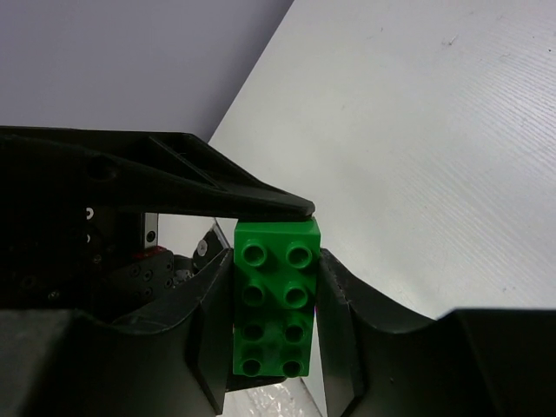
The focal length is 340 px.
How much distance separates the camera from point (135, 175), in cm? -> About 11.9 cm from the camera.
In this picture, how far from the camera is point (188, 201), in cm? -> I'd say 12.6 cm.
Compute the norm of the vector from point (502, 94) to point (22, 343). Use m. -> It's about 0.408 m.
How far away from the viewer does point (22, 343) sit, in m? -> It's roughly 0.032 m from the lens.
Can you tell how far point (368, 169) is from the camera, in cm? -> 42.2 cm, roughly.
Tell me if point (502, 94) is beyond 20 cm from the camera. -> yes
